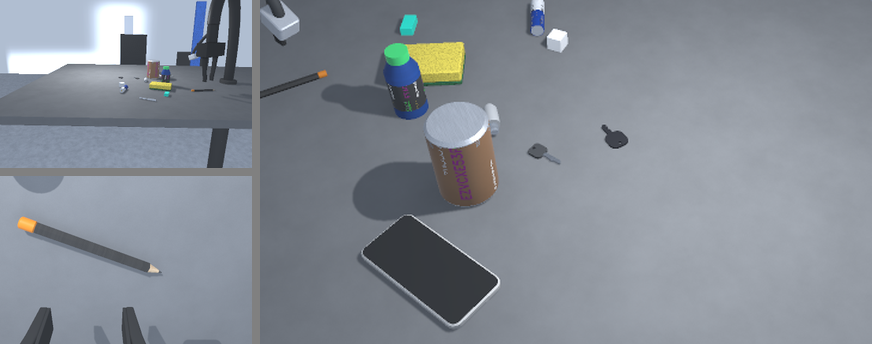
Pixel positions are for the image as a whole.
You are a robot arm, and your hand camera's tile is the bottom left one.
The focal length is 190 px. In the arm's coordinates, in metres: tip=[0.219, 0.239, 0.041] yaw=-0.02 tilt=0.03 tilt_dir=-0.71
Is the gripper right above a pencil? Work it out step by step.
Pencil: pixel (85, 244)
Where the gripper would land: (90, 266)
Offset right in the picture ≈ -0.004 m
Offset up in the picture ≈ 0.026 m
Picture right, in the arm's axes = (cos(yaw), sin(yaw)) = (cos(-0.02), sin(-0.02)) = (1.000, -0.020)
Picture up, in the arm's axes = (-sin(yaw), cos(yaw)) = (0.020, 1.000)
Move = offset right * picture right + offset up * picture up = -0.004 * (1.000, -0.020) + 0.026 * (0.020, 1.000) = (-0.003, 0.026) m
New position = tip + move = (0.219, 0.239) + (-0.003, 0.026) = (0.216, 0.265) m
Distance to move = sqrt((-0.003)^2 + 0.026^2) = 0.026 m
Lined up (within 0.02 m)? 0.026 >= 0.02, so no
